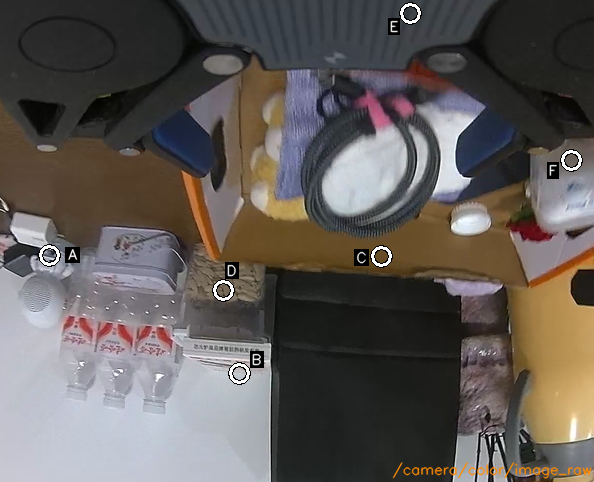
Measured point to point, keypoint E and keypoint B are 545 millimetres apart.
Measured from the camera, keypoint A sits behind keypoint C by 149 millimetres.
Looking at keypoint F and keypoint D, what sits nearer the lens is keypoint F.
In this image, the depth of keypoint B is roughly 531 millimetres.
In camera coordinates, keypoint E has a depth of 45 millimetres.
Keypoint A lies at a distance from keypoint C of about 483 millimetres.
